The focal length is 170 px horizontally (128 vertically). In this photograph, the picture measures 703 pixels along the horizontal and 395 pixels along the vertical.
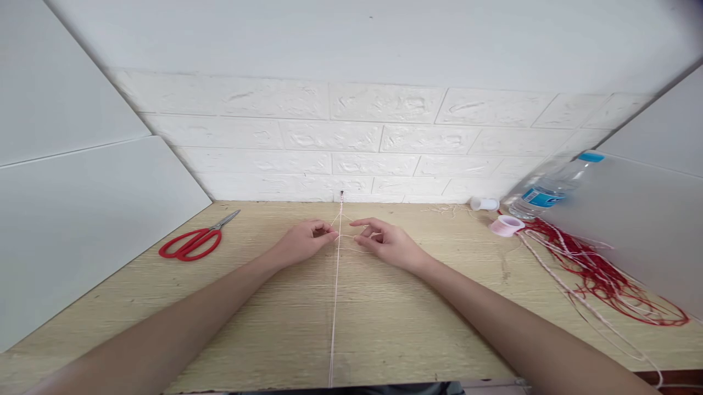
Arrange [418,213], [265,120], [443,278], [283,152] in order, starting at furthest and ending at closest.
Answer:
[418,213] > [283,152] > [265,120] > [443,278]

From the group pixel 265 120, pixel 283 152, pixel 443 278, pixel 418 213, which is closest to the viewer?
pixel 443 278

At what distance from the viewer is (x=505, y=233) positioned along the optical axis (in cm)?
40.6

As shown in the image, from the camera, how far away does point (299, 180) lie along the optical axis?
431 mm

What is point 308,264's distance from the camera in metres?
0.319

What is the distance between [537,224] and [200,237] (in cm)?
80.4

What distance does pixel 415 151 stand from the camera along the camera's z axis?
379mm

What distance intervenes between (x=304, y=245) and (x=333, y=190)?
22.0cm

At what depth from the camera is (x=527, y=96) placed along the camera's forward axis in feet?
0.998

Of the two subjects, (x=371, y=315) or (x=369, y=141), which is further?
(x=369, y=141)

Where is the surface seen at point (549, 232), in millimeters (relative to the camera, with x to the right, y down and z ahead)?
(481, 115, 427)

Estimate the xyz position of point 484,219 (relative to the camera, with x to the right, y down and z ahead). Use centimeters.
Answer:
(34.1, 7.6, 45.8)

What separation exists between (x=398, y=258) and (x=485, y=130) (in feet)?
1.226

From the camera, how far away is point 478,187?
0.475 meters

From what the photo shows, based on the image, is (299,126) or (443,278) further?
(299,126)

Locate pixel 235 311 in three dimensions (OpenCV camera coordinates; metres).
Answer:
(-0.161, 0.204, 0.233)

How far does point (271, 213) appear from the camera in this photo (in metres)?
0.447

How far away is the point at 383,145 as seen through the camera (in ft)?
1.198

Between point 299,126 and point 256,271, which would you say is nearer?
point 256,271

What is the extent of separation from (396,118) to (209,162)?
41.9cm

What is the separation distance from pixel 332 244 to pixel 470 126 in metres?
0.418

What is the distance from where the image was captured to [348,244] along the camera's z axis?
0.362m

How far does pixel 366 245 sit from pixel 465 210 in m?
0.349
